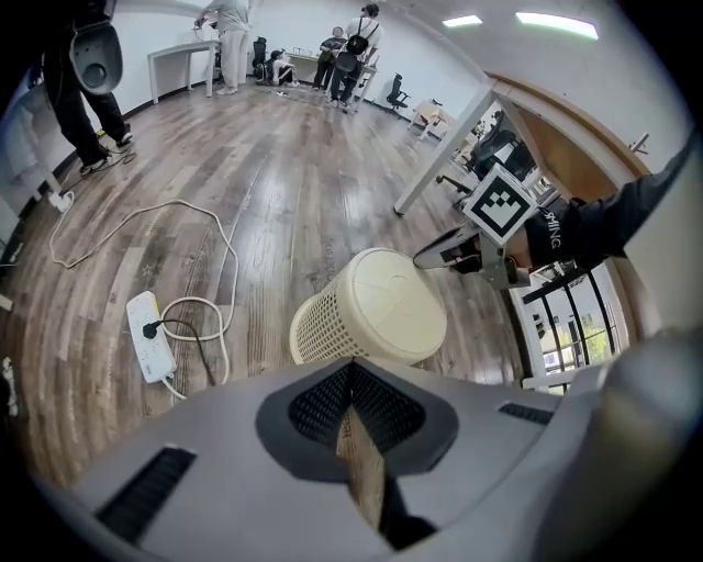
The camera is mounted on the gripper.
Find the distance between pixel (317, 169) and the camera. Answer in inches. Roughly 30.6 inches from the viewpoint.
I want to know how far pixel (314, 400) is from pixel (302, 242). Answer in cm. It's about 52.5 centimetres.
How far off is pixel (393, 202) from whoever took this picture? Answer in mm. It's about 878 millimetres away.
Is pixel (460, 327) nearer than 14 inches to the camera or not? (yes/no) no
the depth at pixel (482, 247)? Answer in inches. I'd say 7.0 inches.
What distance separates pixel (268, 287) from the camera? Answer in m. Maybe 0.433 metres.
